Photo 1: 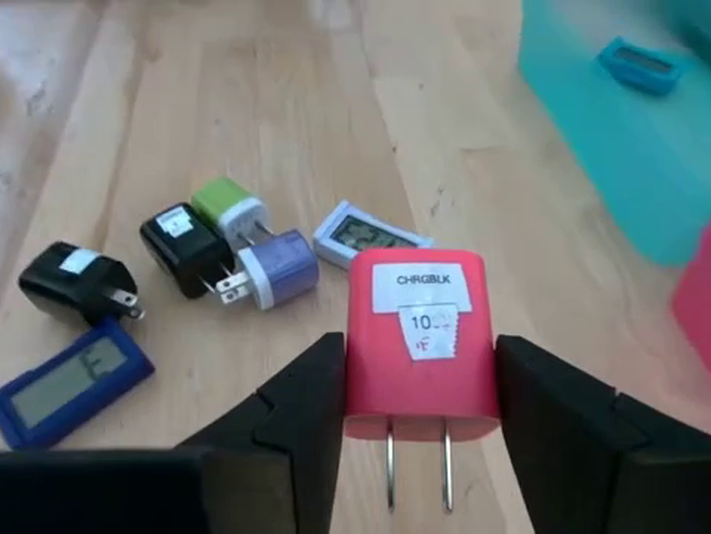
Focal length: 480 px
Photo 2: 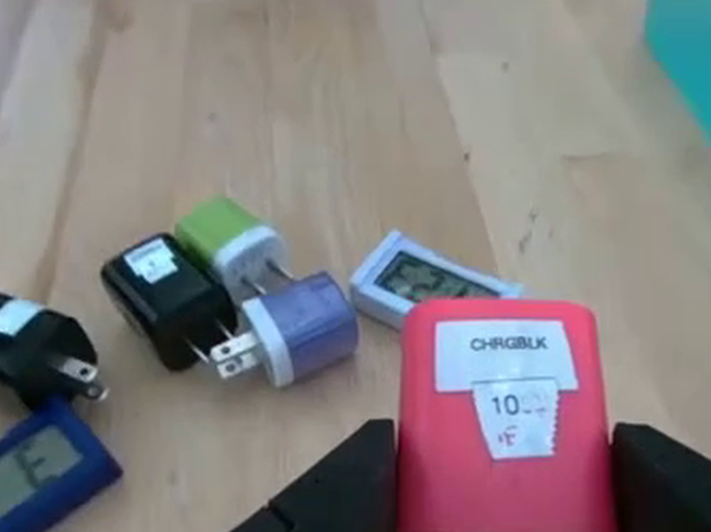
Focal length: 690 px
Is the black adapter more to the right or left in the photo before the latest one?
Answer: left
